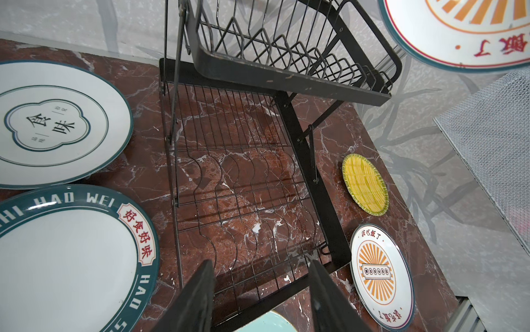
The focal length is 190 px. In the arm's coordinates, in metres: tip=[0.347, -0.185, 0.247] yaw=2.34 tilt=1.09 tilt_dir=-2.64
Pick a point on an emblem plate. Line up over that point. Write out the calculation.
Emblem plate: at (54, 124)
Where the gripper would land: (192, 283)
Error right in the image: about -0.235 m
Error up in the image: about 0.190 m
Image right, in the arm's axes = (cos(yaw), sin(yaw)) = (cos(2.34), sin(2.34)) = (-0.696, 0.718)
Image up, in the arm's axes = (-sin(yaw), cos(yaw)) = (-0.718, -0.696)
Move = error right * image right + error up * image up = -0.235 * (-0.696, 0.718) + 0.190 * (-0.718, -0.696) = (0.027, -0.301) m
New position = tip + move = (0.347, -0.185) + (0.027, -0.301) = (0.374, -0.486) m
Distance to move = sqrt(0.027^2 + (-0.301)^2) = 0.302 m
Lined up already (within 0.02 m)? 0.302 >= 0.02, so no
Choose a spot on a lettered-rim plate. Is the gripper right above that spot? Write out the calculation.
Lettered-rim plate: at (66, 258)
Where the gripper would land: (192, 283)
Error right in the image: about -0.152 m
Error up in the image: about 0.023 m
Image right, in the arm's axes = (cos(yaw), sin(yaw)) = (cos(2.34), sin(2.34)) = (-0.696, 0.718)
Image up, in the arm's axes = (-sin(yaw), cos(yaw)) = (-0.718, -0.696)
Move = error right * image right + error up * image up = -0.152 * (-0.696, 0.718) + 0.023 * (-0.718, -0.696) = (0.089, -0.125) m
New position = tip + move = (0.347, -0.185) + (0.089, -0.125) = (0.436, -0.310) m
Distance to move = sqrt(0.089^2 + (-0.125)^2) = 0.153 m
Lined up (within 0.02 m)? 0.153 >= 0.02, so no
